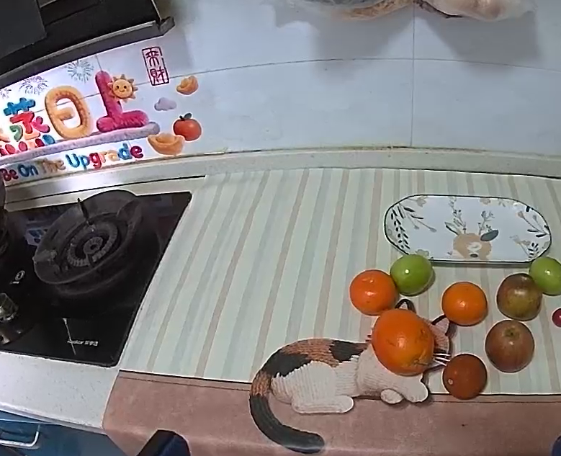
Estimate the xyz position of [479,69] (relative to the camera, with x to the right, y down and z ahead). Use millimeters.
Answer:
(324, -287, 676)

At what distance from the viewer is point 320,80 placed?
2.505 ft

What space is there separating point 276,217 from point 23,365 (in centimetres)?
53.1

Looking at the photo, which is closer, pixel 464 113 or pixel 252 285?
pixel 252 285

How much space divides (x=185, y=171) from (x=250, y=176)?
0.152 m

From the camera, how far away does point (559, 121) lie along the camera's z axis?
0.695 metres

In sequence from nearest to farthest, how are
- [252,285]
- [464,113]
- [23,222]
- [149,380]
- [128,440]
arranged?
[128,440] → [149,380] → [252,285] → [464,113] → [23,222]

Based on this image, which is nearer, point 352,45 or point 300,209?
point 352,45

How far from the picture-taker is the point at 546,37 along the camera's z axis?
598mm

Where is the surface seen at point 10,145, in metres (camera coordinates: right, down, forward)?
(-0.704, -0.237, 0.981)

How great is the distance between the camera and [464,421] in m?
0.459

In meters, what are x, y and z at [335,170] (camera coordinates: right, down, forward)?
(0.106, -0.115, 0.873)

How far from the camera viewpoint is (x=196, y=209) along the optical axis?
0.857m

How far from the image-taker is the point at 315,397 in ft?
1.728

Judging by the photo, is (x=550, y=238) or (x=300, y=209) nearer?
(x=550, y=238)

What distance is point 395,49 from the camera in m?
0.693

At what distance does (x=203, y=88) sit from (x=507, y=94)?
0.556 meters

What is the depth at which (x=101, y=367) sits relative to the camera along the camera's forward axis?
62.7cm

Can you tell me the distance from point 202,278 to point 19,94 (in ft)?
2.137

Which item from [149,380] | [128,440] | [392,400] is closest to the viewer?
[392,400]

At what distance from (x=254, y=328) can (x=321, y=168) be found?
386 millimetres

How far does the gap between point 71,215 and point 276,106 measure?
0.470 meters

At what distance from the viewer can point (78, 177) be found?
101.7 centimetres
